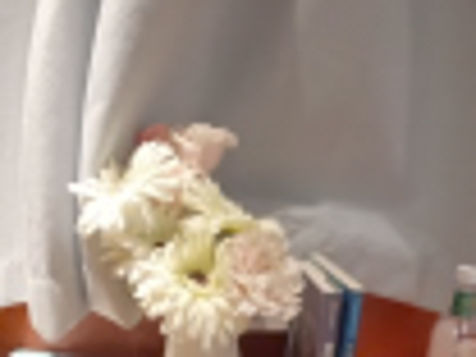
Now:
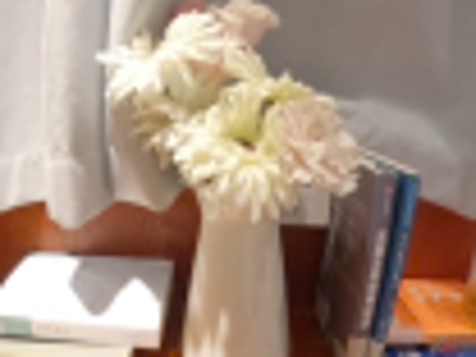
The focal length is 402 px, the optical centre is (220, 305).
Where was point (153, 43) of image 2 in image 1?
[119, 173]
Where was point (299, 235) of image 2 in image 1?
[260, 341]
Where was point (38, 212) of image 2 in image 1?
[22, 313]
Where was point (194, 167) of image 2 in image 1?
[151, 304]
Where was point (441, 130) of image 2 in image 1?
[397, 227]
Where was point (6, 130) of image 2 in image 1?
out of view
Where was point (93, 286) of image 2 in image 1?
out of view
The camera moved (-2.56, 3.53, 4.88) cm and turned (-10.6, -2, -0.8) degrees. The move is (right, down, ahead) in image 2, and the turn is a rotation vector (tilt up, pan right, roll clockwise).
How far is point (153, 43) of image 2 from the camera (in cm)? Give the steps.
In image 1: (119, 173)
Lens distortion: too large to triangulate
Depth by eye ≈ 30.7 cm
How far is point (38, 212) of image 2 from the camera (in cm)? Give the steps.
In image 1: (22, 313)
Lens distortion: too large to triangulate
Depth by eye ≈ 54.1 cm
